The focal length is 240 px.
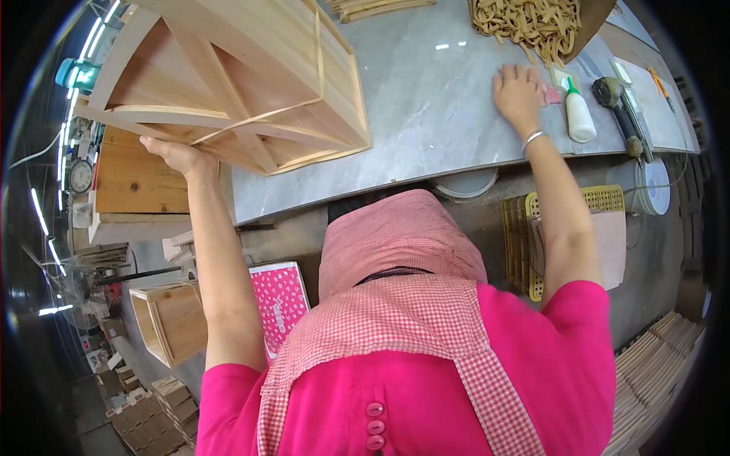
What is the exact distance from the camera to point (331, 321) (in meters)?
0.220

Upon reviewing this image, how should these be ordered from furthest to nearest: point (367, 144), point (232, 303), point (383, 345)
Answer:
point (367, 144) > point (232, 303) > point (383, 345)

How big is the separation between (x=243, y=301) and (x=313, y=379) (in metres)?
0.164

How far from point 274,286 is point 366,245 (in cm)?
48.5

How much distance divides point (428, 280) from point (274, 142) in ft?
1.049

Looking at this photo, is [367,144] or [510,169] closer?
[367,144]

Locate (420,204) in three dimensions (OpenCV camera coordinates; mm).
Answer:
(142, -65, 545)

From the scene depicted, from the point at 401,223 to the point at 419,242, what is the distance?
62 millimetres

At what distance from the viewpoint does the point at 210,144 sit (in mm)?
301

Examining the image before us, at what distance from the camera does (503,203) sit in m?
0.925

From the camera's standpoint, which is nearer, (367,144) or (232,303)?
(232,303)

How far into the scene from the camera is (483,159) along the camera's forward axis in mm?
371

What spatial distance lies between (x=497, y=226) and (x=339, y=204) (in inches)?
30.75

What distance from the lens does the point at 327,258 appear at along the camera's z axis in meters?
0.583

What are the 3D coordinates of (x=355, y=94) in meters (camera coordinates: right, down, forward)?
(-0.011, -0.266, 0.396)

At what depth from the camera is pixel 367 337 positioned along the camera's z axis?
0.604ft

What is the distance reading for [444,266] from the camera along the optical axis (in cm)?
41.4

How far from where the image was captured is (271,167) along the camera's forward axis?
1.475 feet

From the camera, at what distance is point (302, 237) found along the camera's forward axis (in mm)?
1238

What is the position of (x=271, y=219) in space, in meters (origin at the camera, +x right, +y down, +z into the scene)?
(-0.523, -0.073, 1.302)

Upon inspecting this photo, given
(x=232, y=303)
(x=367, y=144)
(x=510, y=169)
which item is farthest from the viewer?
(x=510, y=169)

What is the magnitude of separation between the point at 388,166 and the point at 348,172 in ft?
0.258
